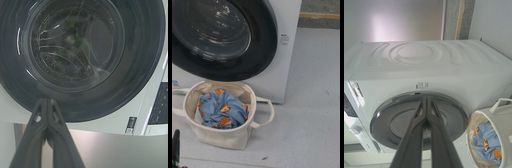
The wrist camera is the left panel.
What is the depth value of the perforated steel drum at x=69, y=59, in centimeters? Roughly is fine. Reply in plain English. The z-distance from the camera to the perforated steel drum at x=69, y=59 is 50 centimeters.
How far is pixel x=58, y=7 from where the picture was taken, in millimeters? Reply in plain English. In camera coordinates, pixel x=58, y=7 has a depth of 443 millimeters.
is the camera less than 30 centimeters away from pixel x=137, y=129 no
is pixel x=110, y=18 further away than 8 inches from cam yes
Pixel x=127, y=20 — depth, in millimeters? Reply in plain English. Along the camera's viewing axis, pixel x=127, y=20 is 446 millimeters out.
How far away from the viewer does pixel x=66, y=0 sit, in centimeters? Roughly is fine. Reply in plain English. The depth of pixel x=66, y=0 is 44 centimeters.
